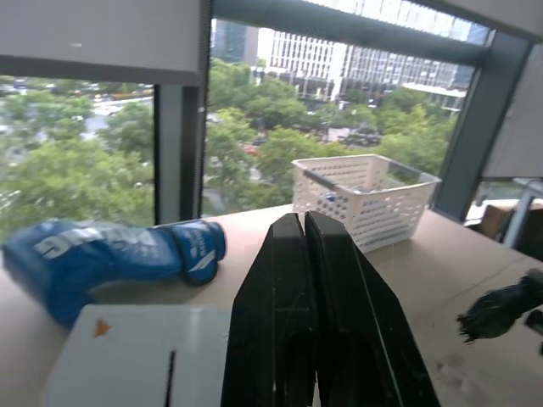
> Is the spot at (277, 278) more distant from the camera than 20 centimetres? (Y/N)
N
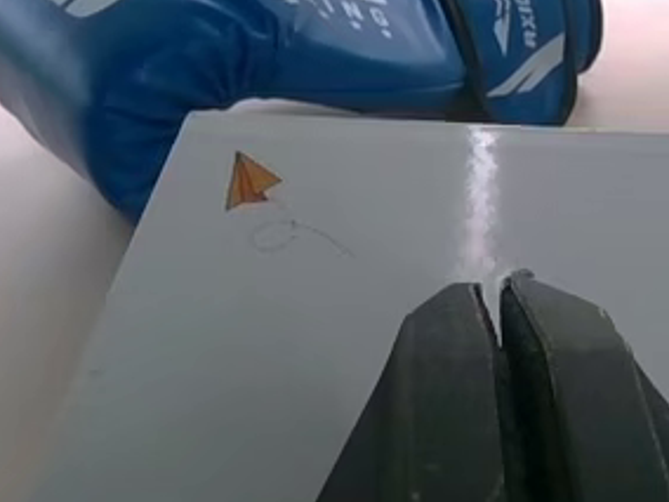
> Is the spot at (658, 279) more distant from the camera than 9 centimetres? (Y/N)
Y
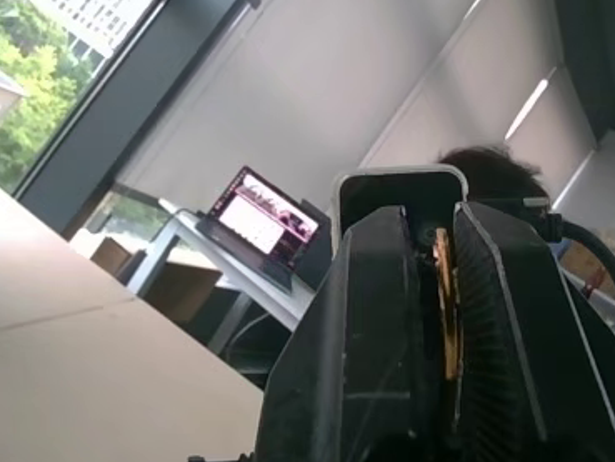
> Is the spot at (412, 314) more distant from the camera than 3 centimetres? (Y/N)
Y
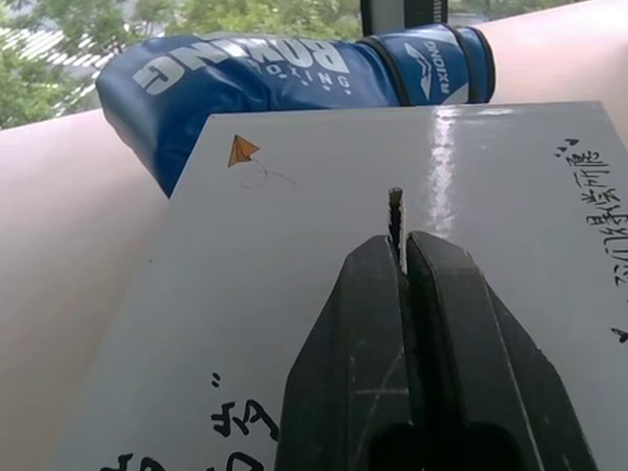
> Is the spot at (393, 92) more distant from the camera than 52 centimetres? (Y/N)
N
